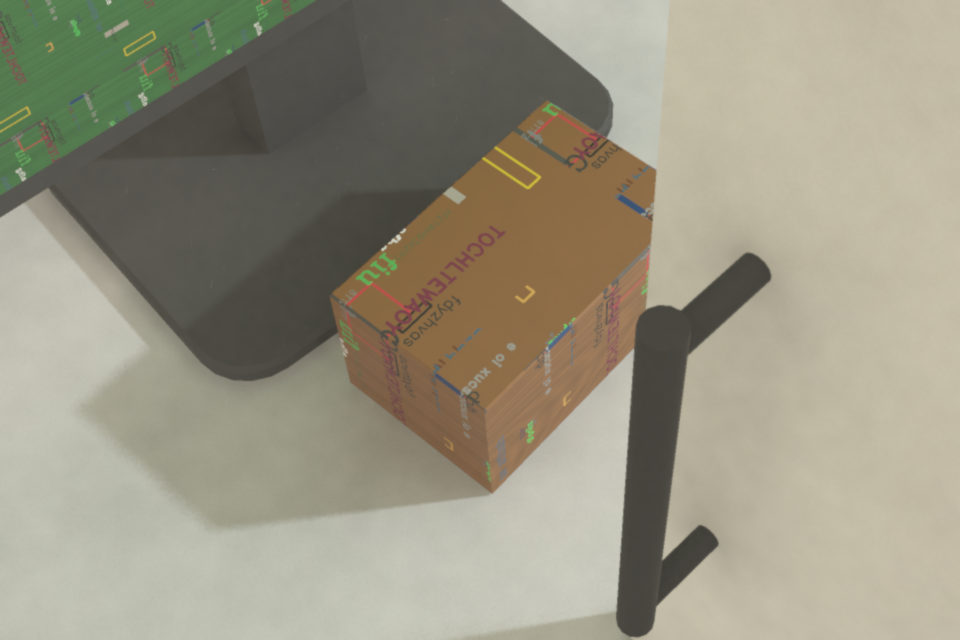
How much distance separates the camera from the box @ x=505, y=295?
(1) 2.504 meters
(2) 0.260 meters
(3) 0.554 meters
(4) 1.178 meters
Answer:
(3) 0.554 meters
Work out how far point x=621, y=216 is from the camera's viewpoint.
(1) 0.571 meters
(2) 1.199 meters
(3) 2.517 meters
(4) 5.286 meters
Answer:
(1) 0.571 meters
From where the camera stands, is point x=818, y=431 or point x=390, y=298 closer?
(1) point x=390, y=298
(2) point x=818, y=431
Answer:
(2) point x=818, y=431
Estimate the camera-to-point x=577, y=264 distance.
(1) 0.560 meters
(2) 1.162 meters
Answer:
(1) 0.560 meters
